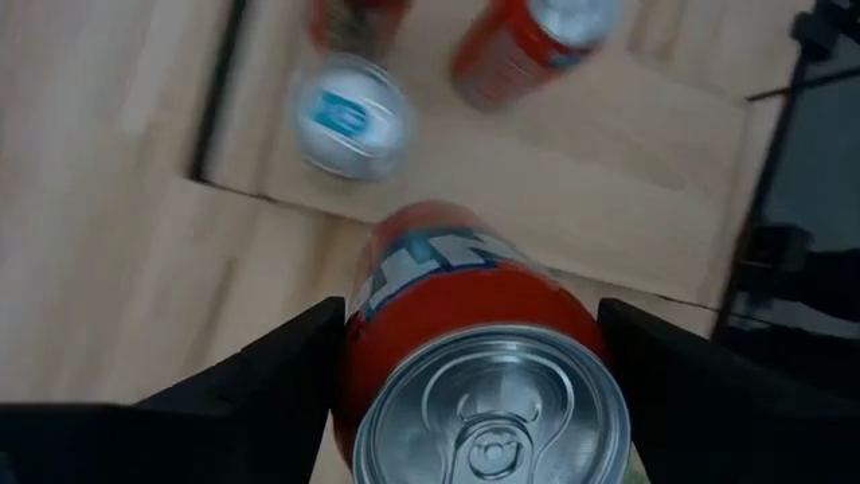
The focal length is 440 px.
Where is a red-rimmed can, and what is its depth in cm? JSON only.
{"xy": [476, 350], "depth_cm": 7.8}
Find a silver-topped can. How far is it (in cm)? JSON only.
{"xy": [351, 113], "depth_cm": 19.3}
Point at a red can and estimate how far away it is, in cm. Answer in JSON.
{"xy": [532, 38], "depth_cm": 23.1}
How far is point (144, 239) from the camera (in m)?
0.333
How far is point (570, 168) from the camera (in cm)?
36.8
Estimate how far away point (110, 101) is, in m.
0.322
